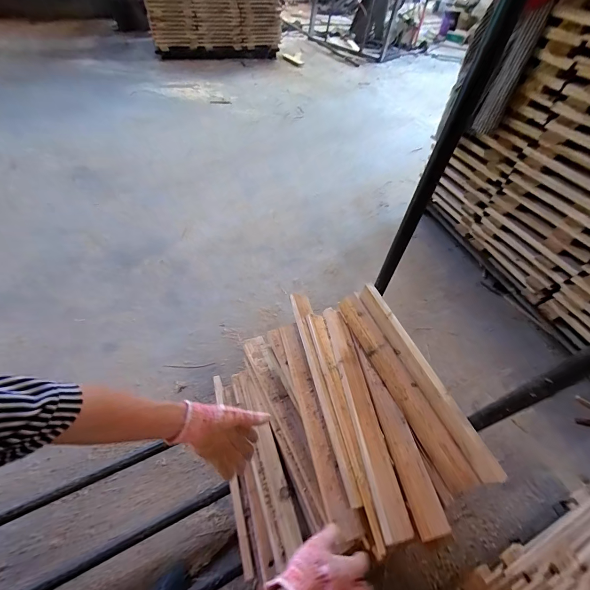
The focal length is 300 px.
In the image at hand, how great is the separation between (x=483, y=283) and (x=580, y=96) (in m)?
0.90

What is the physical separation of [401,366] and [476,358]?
3.091 ft

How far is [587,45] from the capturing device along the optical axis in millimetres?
1074

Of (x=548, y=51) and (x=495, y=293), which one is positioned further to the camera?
(x=495, y=293)

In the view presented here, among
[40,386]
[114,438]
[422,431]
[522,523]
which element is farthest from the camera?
[522,523]

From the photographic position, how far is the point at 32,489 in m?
0.99

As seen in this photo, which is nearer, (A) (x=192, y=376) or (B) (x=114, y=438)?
(B) (x=114, y=438)

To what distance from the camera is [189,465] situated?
1057 mm

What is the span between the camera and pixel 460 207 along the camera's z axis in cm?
176.5

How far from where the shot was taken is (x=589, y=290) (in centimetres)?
128.6

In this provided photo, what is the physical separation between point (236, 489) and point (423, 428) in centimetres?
53.0

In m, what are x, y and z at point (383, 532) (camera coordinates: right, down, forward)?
(0.161, 0.428, 0.545)

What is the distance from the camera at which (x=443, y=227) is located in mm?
1936

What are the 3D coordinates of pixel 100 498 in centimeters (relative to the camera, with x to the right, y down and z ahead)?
(-62.6, 65.5, 99.2)

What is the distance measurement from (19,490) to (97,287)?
868mm

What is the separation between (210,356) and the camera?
1.30m

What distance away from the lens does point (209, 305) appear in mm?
1514

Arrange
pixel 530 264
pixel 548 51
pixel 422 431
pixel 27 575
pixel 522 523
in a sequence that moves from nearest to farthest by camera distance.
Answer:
pixel 422 431 < pixel 27 575 < pixel 522 523 < pixel 548 51 < pixel 530 264

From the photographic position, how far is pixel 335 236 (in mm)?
1951

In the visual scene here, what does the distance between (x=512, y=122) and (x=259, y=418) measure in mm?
1689

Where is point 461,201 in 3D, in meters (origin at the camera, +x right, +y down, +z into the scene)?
(0.977, -0.548, 1.752)

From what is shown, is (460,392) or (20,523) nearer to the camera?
(20,523)

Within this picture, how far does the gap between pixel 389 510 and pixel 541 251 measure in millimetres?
1456
